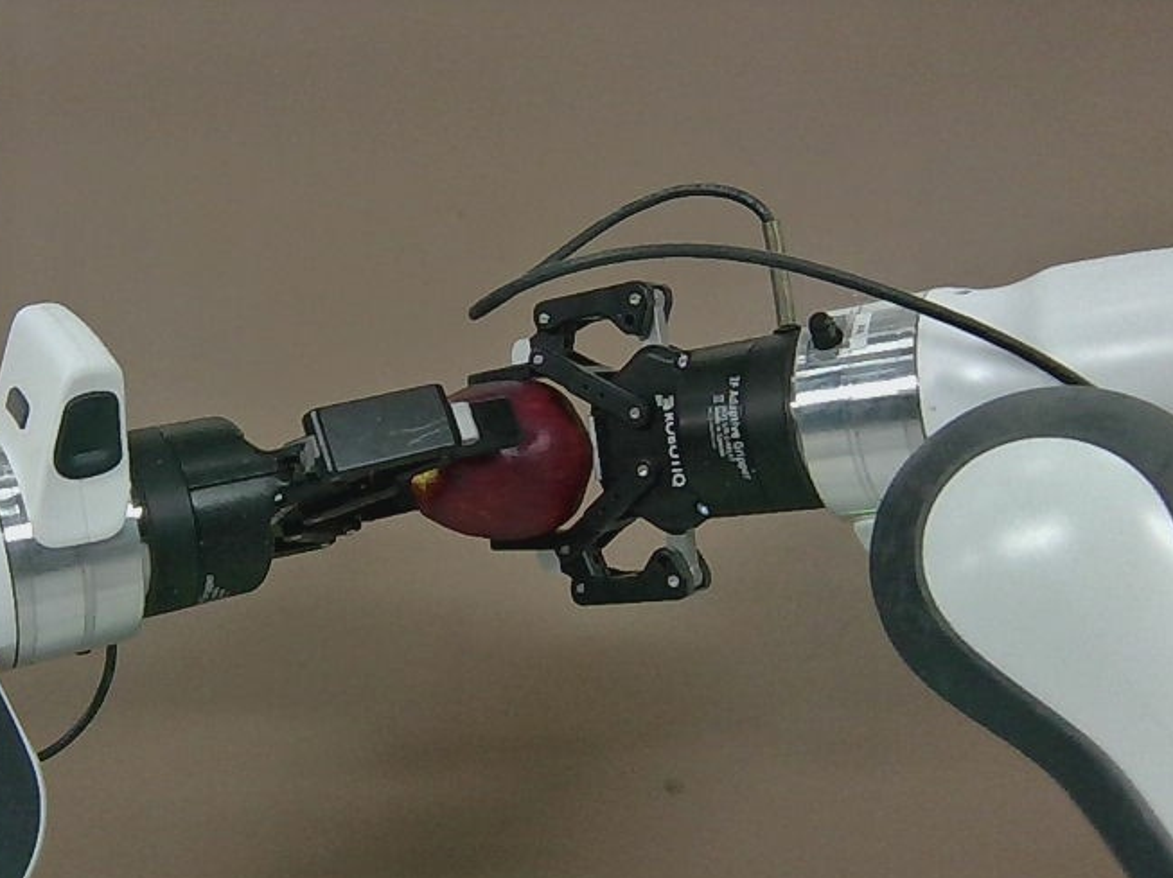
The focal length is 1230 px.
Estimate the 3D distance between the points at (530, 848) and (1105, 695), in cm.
57.8
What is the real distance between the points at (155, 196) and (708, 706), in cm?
54.0
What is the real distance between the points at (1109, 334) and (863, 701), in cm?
49.9
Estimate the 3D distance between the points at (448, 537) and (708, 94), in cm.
38.6
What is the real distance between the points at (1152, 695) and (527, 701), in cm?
57.0
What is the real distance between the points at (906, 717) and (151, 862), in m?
0.53
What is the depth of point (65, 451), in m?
0.43
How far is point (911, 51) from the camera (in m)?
0.93
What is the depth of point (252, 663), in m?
0.86
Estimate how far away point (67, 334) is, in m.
0.44
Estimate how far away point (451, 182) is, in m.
0.91
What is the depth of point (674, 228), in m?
0.90
